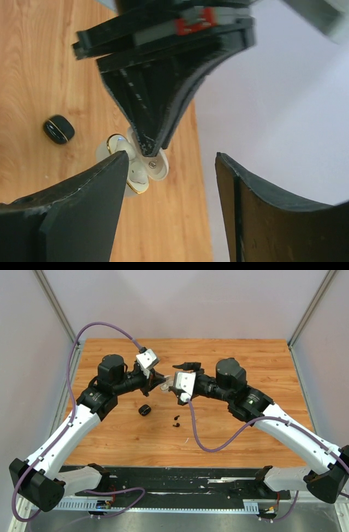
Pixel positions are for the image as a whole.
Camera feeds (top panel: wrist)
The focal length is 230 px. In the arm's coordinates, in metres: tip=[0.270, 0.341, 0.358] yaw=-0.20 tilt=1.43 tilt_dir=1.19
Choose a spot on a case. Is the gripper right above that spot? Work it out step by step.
Case: at (138, 177)
Going straight down, the gripper lands at: (2, 208)
Gap right in the picture ≈ 0.014 m
Gap up in the picture ≈ -0.001 m
Picture right, in the arm's axes = (cos(yaw), sin(yaw)) = (cos(-0.20), sin(-0.20)) = (0.980, -0.199)
Picture up, in the arm's axes = (-sin(yaw), cos(yaw)) = (0.199, 0.980)
Move = gap right * picture right + gap up * picture up = 0.014 * (0.980, -0.199) + (-0.001) * (0.199, 0.980) = (0.014, -0.004) m
New position = tip + move = (0.270, 0.341) + (0.014, -0.004) = (0.284, 0.337) m
Distance to move = sqrt(0.014^2 + (-0.004)^2) = 0.015 m
Lined up (within 0.02 m)? 0.015 < 0.02, so yes
